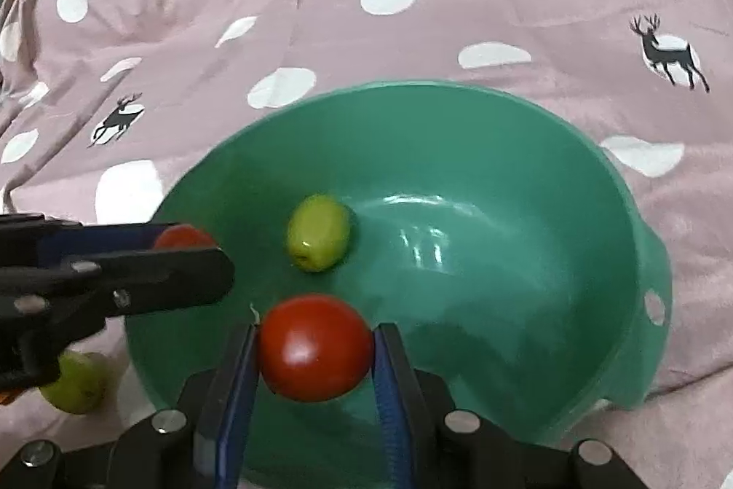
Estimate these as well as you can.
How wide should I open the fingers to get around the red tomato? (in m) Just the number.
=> 0.030
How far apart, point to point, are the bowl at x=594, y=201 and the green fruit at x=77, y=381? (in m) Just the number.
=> 0.268
